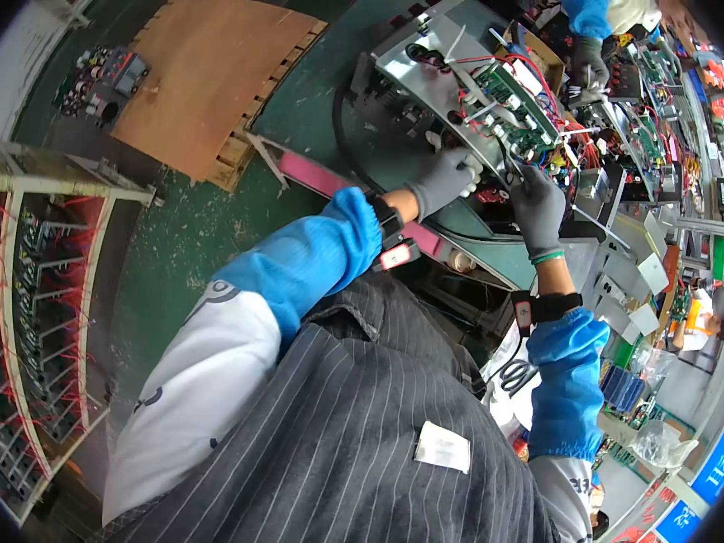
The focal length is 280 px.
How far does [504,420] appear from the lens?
0.62m

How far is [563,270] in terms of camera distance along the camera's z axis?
31.2 centimetres

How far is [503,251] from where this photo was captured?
59.7 centimetres

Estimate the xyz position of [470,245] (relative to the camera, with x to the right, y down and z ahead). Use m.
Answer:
(0.242, -0.057, 0.588)

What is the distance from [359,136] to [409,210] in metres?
0.26

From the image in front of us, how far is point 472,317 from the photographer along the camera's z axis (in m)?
0.82

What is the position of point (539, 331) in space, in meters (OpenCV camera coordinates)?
(0.250, 0.084, 0.326)

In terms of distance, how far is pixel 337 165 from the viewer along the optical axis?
0.51 metres

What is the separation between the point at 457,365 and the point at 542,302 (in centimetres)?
15.3

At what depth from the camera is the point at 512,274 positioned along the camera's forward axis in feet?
2.01

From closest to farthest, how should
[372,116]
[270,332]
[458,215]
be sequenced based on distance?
[270,332], [372,116], [458,215]

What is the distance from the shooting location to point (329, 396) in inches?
7.06

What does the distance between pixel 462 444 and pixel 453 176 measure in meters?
0.31

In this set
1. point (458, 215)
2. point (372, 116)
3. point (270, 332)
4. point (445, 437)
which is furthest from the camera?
point (458, 215)

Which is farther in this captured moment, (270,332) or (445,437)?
(270,332)

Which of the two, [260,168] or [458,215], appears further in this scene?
[260,168]

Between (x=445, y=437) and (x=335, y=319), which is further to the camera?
(x=335, y=319)

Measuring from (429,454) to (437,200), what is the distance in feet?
0.95

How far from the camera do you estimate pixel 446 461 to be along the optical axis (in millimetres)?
154

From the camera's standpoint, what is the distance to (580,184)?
1.163 feet

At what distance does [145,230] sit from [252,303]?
4.316ft

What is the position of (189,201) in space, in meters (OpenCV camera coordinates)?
(-0.799, -0.326, 1.082)

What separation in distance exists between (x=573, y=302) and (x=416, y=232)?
0.73 m
